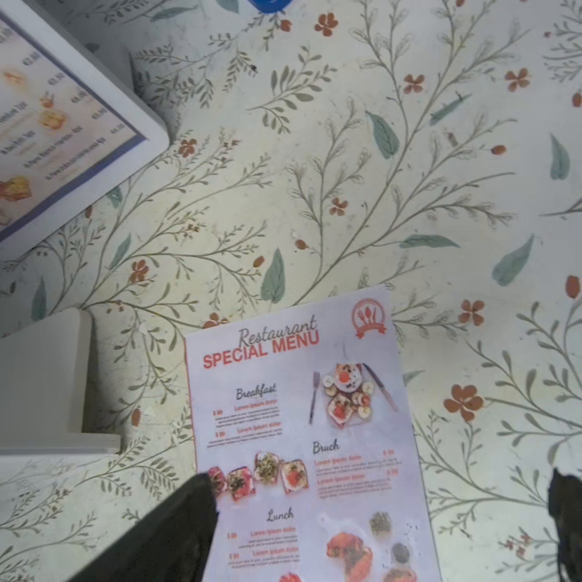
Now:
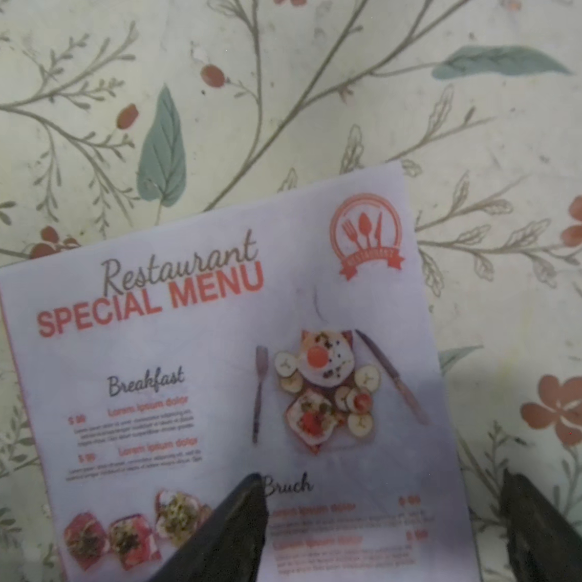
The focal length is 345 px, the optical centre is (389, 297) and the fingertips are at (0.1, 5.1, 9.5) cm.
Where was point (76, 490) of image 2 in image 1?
[212, 453]
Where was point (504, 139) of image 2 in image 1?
[431, 274]
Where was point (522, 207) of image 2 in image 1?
[440, 304]
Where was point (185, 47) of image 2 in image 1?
[288, 231]
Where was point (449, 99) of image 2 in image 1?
[406, 256]
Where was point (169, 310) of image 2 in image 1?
[271, 354]
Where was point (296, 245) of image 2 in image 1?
[335, 322]
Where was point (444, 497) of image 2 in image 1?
[406, 450]
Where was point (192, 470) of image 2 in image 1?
[276, 440]
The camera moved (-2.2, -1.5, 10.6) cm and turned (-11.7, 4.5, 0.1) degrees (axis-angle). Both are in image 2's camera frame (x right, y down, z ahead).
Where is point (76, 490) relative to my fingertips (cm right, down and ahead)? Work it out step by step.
In image 1: (212, 453)
Lens distortion: small
With the camera's turn undone = (212, 453) rotated by (11.7, -4.5, -0.1) degrees = (190, 379)
Shift in x = 190 - 76 = 114 px
Pixels from centre = 190 - 389 = -199 px
Depth = (focal length × move right - pixels from centre × move ahead) / shift = (345 × (-2.2) - (-199) × 10.6) / 114 = (-759 - (-2109.4)) / 114 = 1350.4 / 114 = 11.8 cm
Right of the camera ≈ -10.7 cm
Down from the camera ≈ 6.2 cm
Offset = (right, down, depth) - fingertips = (-10.7, 6.2, 11.8) - (0.1, 5.1, 9.5) = (-10.8, 1.1, 2.3) cm
Between the fingers? no
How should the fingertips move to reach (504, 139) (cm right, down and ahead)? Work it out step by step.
In image 1: (431, 274)
Lens distortion: small
With the camera's turn undone = (431, 274) rotated by (11.7, -4.5, -0.1) degrees = (405, 202)
Shift in x = 405 - 504 = -99 px
Pixels from centre = 405 - 389 = 16 px
Depth = (focal length × move right - pixels from centre × move ahead) / shift = (345 × (-2.2) - 16 × 10.6) / (-99) = (-759 - 169.6) / (-99) = -928.6 / (-99) = 9.4 cm
Right of the camera ≈ 3.2 cm
Down from the camera ≈ -4.0 cm
Offset = (right, down, depth) - fingertips = (3.2, -4.0, 9.4) - (0.1, 5.1, 9.5) = (3.1, -9.1, -0.1) cm
Between the fingers? no
